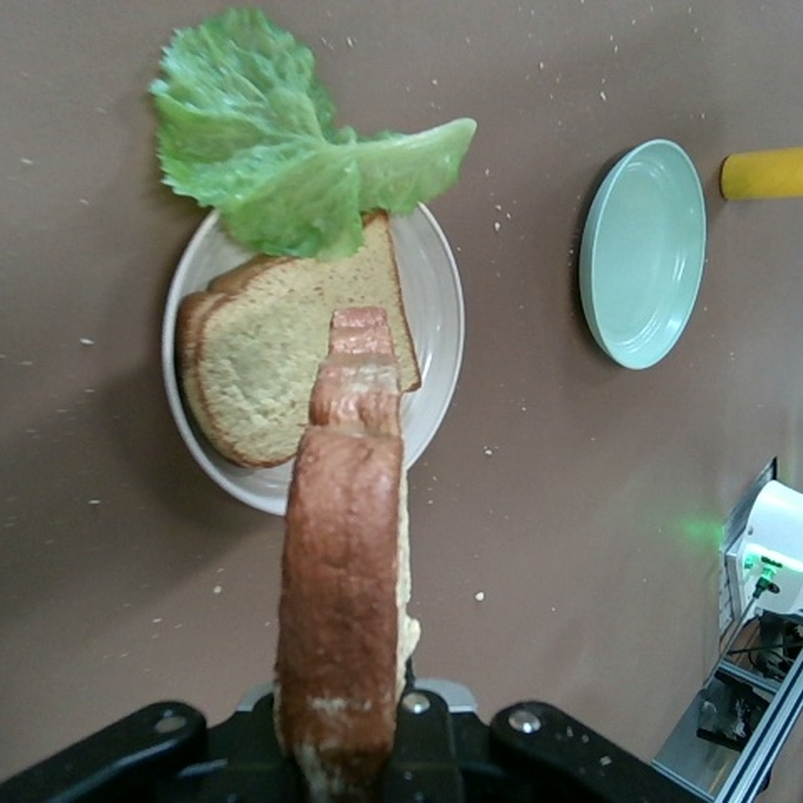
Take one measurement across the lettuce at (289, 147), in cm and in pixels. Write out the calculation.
True span ≈ 14.1 cm
Opposite edges: (158, 80), (410, 210)
Apparent span = √((410 − 158)² + (210 − 80)²) = 284 px
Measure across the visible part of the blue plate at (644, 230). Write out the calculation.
True span ≈ 19.8 cm
Opposite edges: (620, 364), (665, 141)
Apparent span = √((665 − 620)² + (364 − 141)²) = 227 px
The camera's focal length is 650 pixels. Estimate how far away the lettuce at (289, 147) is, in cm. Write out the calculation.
Distance from the camera = focal length × true span ÷ apparent span = 650 × 14.1 ÷ 284 = 32.3 cm
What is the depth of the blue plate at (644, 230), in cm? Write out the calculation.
Distance from the camera = focal length × true span ÷ apparent span = 650 × 19.8 ÷ 227 = 56.7 cm
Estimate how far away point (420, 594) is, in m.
0.491
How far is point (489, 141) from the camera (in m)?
0.450
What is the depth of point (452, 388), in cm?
43.2
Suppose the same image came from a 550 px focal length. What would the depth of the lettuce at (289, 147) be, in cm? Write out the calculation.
Distance from the camera = focal length × true span ÷ apparent span = 550 × 14.1 ÷ 284 = 27.3 cm
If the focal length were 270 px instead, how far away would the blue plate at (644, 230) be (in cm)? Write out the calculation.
Distance from the camera = focal length × true span ÷ apparent span = 270 × 19.8 ÷ 227 = 23.6 cm
